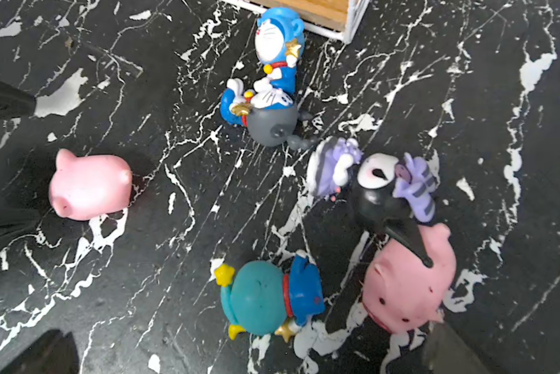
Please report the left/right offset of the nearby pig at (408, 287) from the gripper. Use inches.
right: 2.6 in
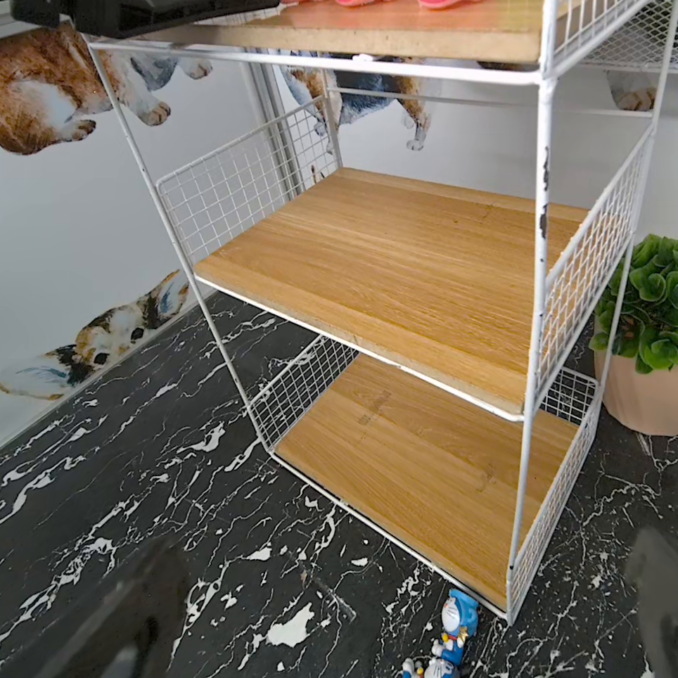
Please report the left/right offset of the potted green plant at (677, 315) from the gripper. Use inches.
right: 8.6 in
